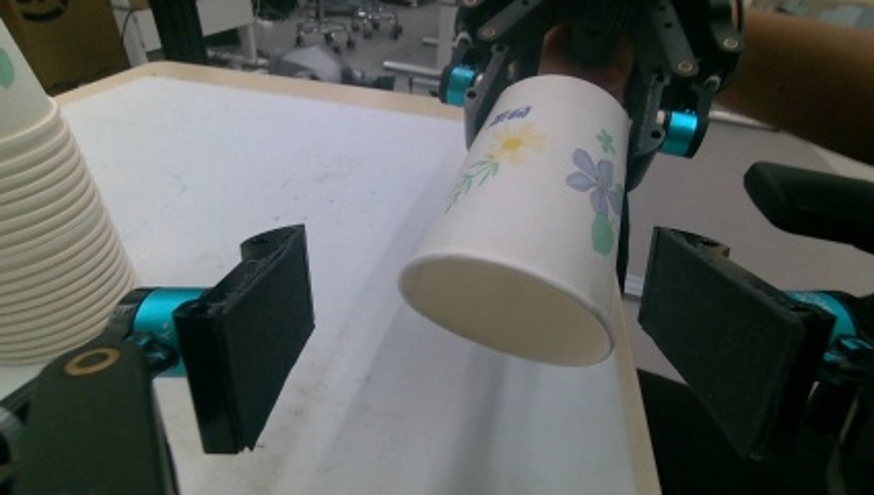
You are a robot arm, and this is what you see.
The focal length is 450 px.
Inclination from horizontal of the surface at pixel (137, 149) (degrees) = 0
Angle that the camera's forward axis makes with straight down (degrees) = 53
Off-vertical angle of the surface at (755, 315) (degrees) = 1
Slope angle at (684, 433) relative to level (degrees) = 3
